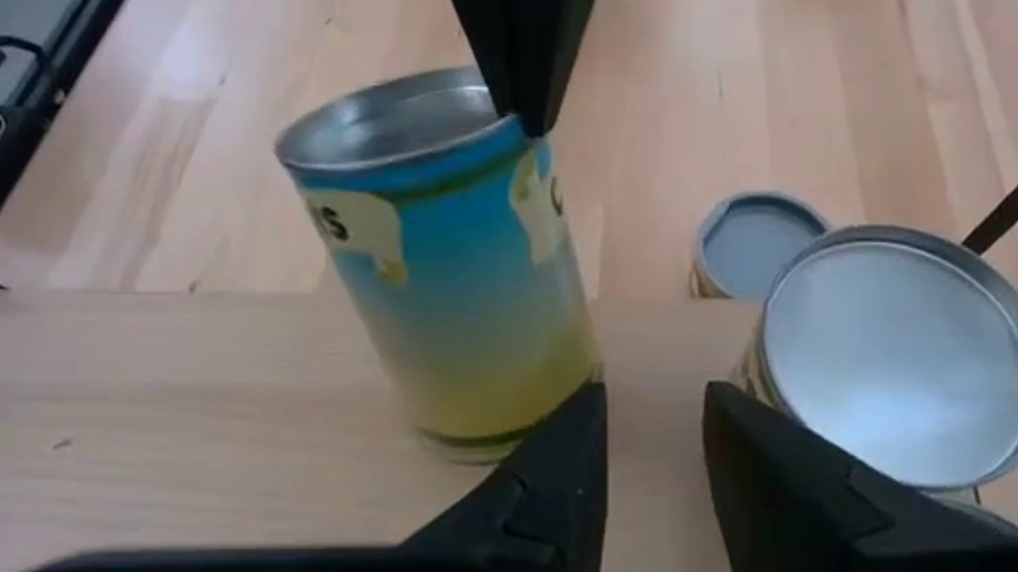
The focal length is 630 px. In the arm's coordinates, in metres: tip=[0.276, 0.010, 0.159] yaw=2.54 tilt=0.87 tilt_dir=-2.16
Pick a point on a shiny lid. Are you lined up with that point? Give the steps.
Shiny lid: at (908, 359)
Going straight down, the gripper lands at: (637, 534)
Error right in the picture: about 0.062 m
Error up in the picture: about 0.026 m
Picture right, in the arm's axes = (cos(yaw), sin(yaw)) = (cos(2.54), sin(2.54)) = (-0.824, 0.566)
Picture up, in the arm's axes = (-sin(yaw), cos(yaw)) = (-0.566, -0.824)
Move = error right * picture right + error up * picture up = 0.062 * (-0.824, 0.566) + 0.026 * (-0.566, -0.824) = (-0.066, 0.014) m
New position = tip + move = (0.276, 0.010) + (-0.066, 0.014) = (0.210, 0.024) m
Distance to move = sqrt((-0.066)^2 + 0.014^2) = 0.067 m
Lined up (within 0.02 m)? 0.067 >= 0.02, so no
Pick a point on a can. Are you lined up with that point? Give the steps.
Can: at (425, 181)
Going straight down, the gripper lands at: (637, 534)
Error right in the picture: about -0.049 m
Error up in the picture: about 0.054 m
Picture right, in the arm's axes = (cos(yaw), sin(yaw)) = (cos(2.54), sin(2.54)) = (-0.824, 0.566)
Picture up, in the arm's axes = (-sin(yaw), cos(yaw)) = (-0.566, -0.824)
Move = error right * picture right + error up * picture up = -0.049 * (-0.824, 0.566) + 0.054 * (-0.566, -0.824) = (0.010, -0.072) m
New position = tip + move = (0.276, 0.010) + (0.010, -0.072) = (0.286, -0.062) m
Distance to move = sqrt(0.010^2 + (-0.072)^2) = 0.073 m
Lined up (within 0.02 m)? 0.073 >= 0.02, so no
